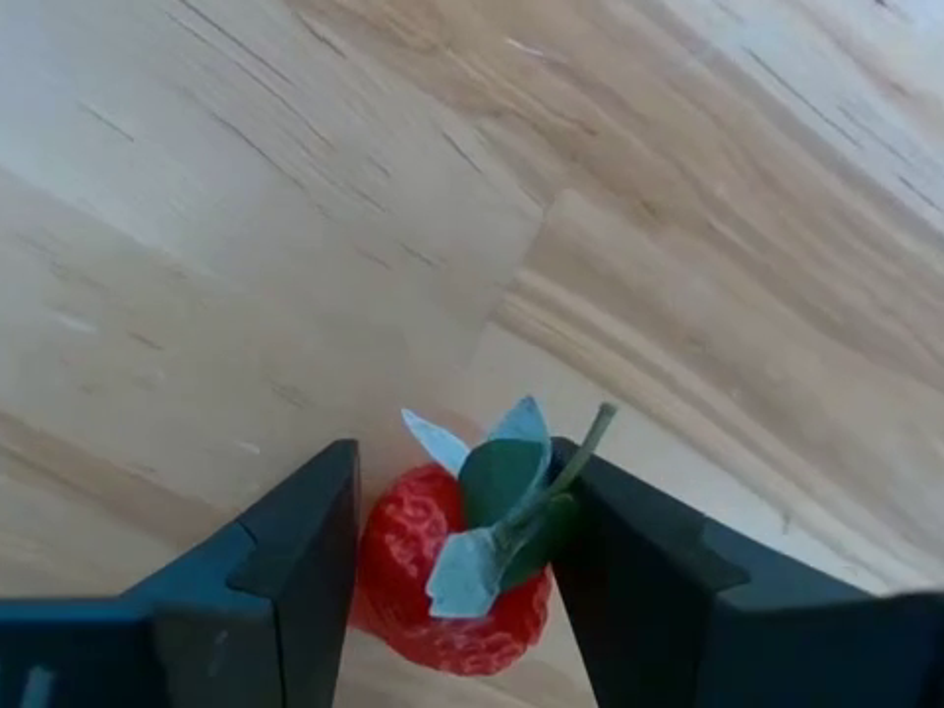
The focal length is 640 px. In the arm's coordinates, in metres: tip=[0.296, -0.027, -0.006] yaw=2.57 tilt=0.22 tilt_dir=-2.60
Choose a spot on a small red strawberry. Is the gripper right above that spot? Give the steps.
Small red strawberry: pixel (443, 571)
Spot straight below the gripper: (459, 466)
Gap right in the image ≈ -0.006 m
Gap up in the image ≈ -0.010 m
Image right, in the arm's axes = (cos(yaw), sin(yaw)) = (cos(2.57), sin(2.57)) = (-0.841, 0.541)
Image up, in the arm's axes = (-sin(yaw), cos(yaw)) = (-0.541, -0.841)
Move = gap right × image right + gap up × image up = -0.006 × (-0.841, 0.541) + (-0.010) × (-0.541, -0.841) = (0.010, 0.005) m
New position = tip + move = (0.296, -0.027) + (0.010, 0.005) = (0.306, -0.022) m
Distance to move = √(0.010² + 0.005²) = 0.011 m
Lined up (within 0.02 m)? 0.011 < 0.02, so yes
